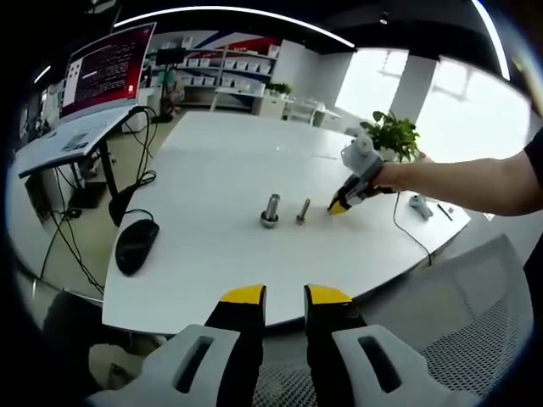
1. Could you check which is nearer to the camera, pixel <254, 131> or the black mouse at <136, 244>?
the black mouse at <136, 244>
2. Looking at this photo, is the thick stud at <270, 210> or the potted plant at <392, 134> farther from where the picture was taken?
the potted plant
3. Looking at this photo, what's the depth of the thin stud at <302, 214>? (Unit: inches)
about 15.3 in
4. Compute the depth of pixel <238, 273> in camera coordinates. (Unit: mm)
about 266 mm
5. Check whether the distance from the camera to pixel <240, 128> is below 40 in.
yes
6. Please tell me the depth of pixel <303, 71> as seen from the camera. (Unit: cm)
about 447.5 cm
